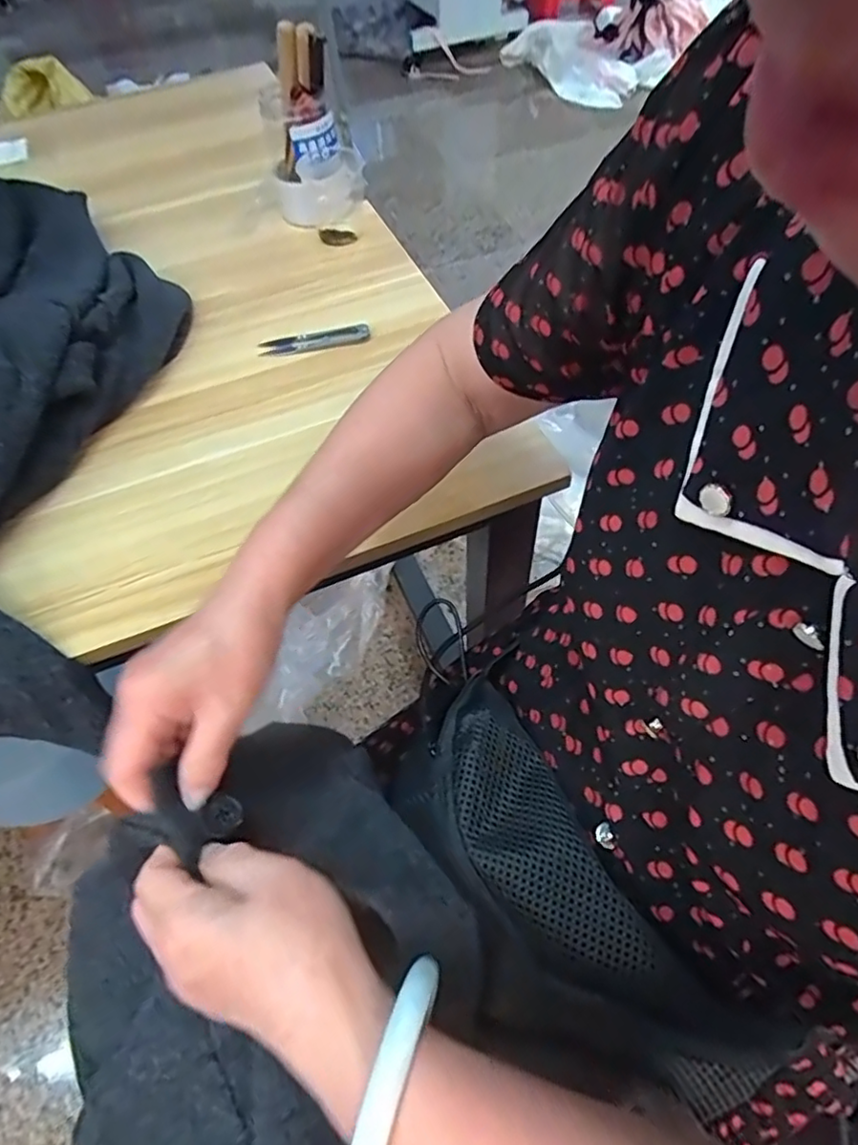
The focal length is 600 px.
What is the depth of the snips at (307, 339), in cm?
56.2
